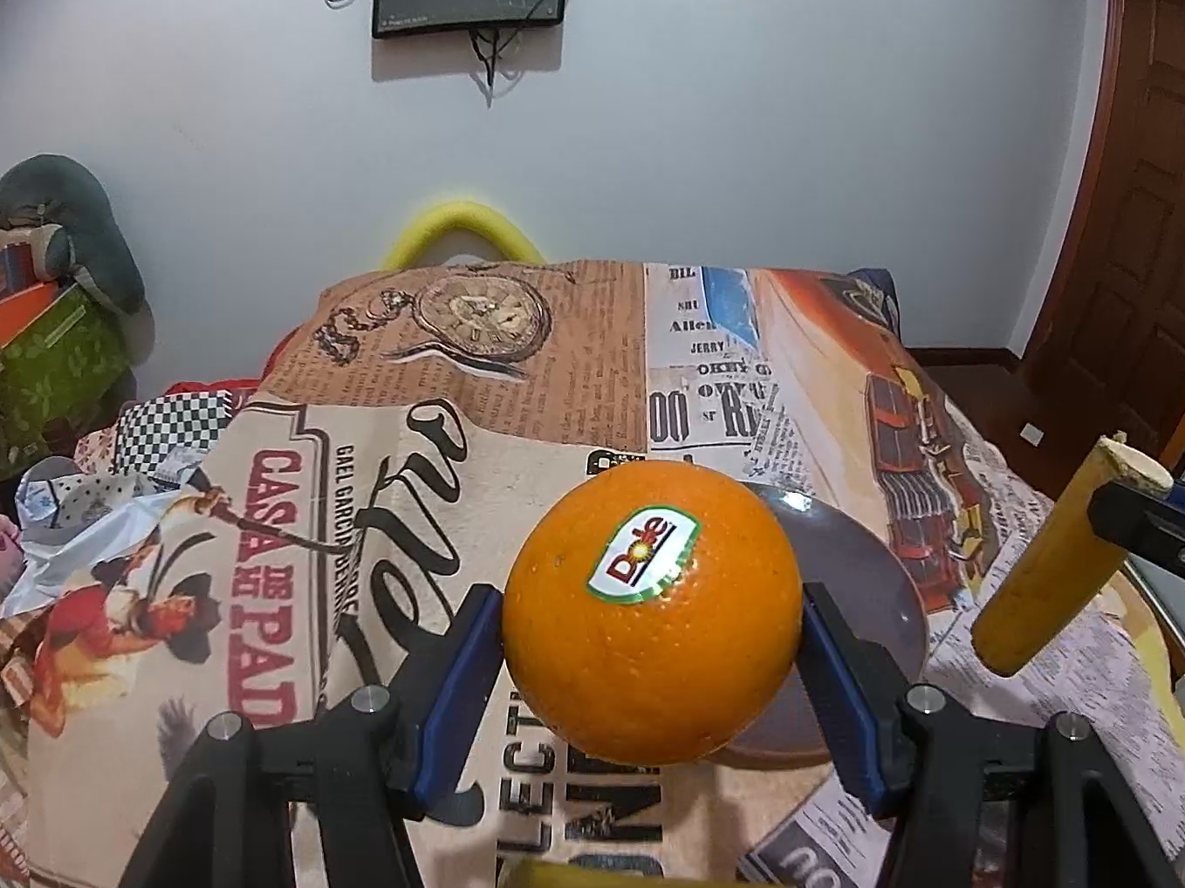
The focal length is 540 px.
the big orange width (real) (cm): 5.7
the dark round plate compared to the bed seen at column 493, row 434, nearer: dark round plate
